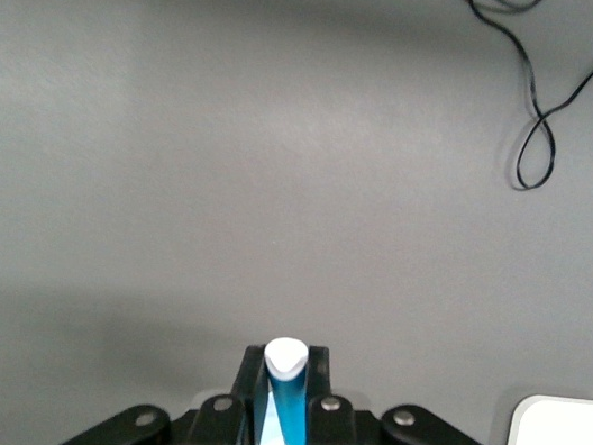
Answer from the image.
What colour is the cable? The cable is black.
With the blue marker seen at [290, 405] as zero, what's the depth of the spot at [349, 306]? A rough figure will do. Tell me briefly. About 271 millimetres.
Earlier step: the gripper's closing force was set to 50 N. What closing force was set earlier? 50 N
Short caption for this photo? Gripper above a plain grey surface
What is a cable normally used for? It normally carries power or data between devices.
Could you work out the distance between the blue marker seen at [290, 405] and the spot at [124, 166]? A rough figure will do. Tell me briefly. ~308 millimetres
